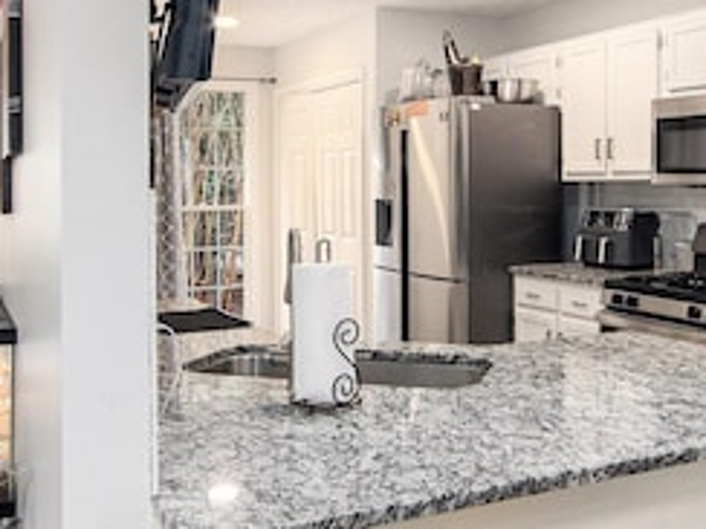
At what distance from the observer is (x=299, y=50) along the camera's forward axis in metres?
6.25

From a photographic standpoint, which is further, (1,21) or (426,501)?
(1,21)

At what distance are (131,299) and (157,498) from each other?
28 centimetres

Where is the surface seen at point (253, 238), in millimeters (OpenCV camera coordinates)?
(-762, -214, 6906)

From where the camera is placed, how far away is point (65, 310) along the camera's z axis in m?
1.19

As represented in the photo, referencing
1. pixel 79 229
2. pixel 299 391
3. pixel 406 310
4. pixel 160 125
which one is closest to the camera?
pixel 79 229

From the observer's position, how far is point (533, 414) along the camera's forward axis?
5.37ft

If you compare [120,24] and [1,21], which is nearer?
[120,24]

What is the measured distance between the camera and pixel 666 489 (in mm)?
1712

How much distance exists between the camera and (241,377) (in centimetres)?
211

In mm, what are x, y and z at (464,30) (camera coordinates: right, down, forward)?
(687, -1449, 5411)

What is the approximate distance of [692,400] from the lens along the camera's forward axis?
172 centimetres

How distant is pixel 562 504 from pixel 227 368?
96 centimetres

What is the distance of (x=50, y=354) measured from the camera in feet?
4.30

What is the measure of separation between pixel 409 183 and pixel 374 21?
40.7 inches

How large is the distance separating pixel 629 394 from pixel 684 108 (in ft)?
7.90

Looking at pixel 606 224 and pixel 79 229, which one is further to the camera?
pixel 606 224

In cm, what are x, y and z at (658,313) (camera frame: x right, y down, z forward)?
(124, 19, 364)

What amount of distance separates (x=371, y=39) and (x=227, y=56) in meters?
1.71

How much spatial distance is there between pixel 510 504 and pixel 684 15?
2.91 m

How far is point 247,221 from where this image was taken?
271 inches

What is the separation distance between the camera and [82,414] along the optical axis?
1.22 m

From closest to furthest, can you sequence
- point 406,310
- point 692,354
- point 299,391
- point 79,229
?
point 79,229 < point 299,391 < point 692,354 < point 406,310
